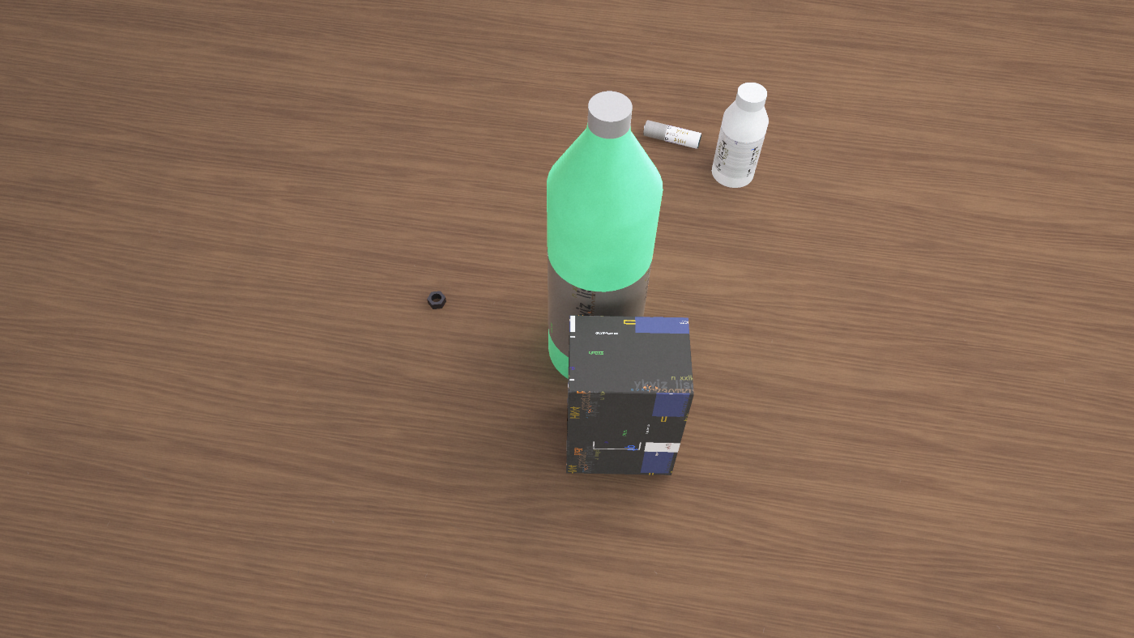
pixel (1119, 65) depth (from camera) = 1085 mm
viewer distance to the nut near (434, 296) = 870 mm
camera-to-battery near (672, 133) distance = 985 mm
the bottle near (599, 223) depth from viewpoint = 624 mm
real distance pixel (168, 257) to the nut near (434, 296) = 287 mm
spatial distance the battery near (672, 133) to the bottle near (599, 223) = 401 mm
